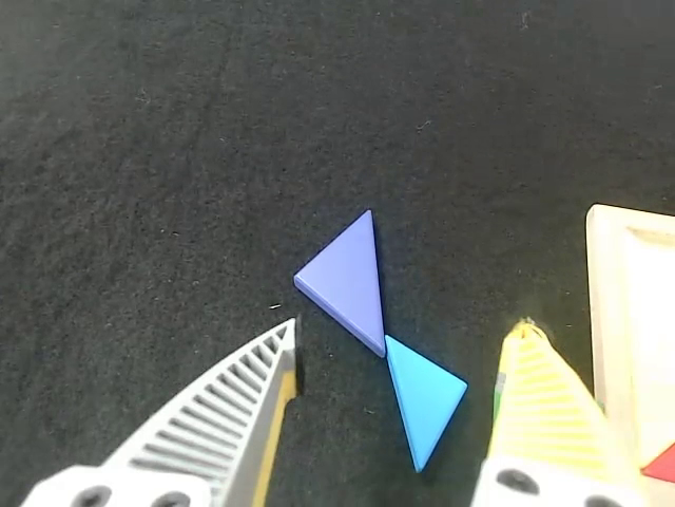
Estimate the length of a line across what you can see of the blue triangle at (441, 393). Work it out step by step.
True span ≈ 2.5 cm
Edge pixels: (398, 405), (466, 387)
Apparent span = √((466 - 398)² + (405 - 387)²) = 70 px
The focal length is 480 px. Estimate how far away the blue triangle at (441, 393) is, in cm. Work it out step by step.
Depth = focal length · true span / apparent span = 480 · 2.5 / 70 = 17.1 cm
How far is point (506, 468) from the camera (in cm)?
7.9
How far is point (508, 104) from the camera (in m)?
0.25
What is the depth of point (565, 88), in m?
0.26
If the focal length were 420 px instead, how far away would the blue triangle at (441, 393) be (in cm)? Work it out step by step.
Depth = focal length · true span / apparent span = 420 · 2.5 / 70 = 15.0 cm
